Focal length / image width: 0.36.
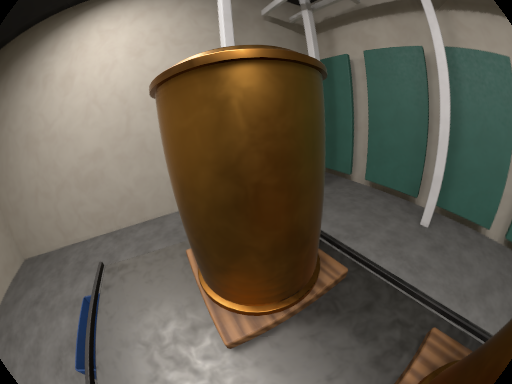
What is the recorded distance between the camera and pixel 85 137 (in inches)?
73.87

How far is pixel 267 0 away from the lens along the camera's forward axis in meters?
2.385

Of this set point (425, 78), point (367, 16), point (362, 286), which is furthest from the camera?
point (367, 16)

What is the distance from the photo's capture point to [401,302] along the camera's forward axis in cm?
42.4

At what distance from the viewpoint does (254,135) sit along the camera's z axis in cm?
28.7

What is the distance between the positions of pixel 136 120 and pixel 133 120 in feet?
0.163

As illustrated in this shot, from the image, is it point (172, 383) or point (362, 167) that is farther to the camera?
point (362, 167)

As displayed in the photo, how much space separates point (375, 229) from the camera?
6.642 feet

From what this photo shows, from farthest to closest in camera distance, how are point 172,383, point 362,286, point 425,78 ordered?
point 425,78
point 362,286
point 172,383

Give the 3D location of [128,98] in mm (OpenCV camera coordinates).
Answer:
(-1932, -1417, 2070)

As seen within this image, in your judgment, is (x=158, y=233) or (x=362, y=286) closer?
(x=362, y=286)

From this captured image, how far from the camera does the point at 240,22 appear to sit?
240.2cm

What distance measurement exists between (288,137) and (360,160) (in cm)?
364.7

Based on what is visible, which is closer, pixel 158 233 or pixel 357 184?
pixel 158 233

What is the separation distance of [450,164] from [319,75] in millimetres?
2873

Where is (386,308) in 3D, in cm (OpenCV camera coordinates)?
(44.6, 39.8, 42.8)

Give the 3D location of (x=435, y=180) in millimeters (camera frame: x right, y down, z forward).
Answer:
(2307, -148, 1563)

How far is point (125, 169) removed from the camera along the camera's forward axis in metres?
2.390

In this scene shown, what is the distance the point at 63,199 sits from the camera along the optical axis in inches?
73.64

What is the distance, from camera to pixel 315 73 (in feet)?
0.999

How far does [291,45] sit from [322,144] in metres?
4.091

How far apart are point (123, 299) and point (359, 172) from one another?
3.998m

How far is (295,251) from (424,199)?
10.813 feet
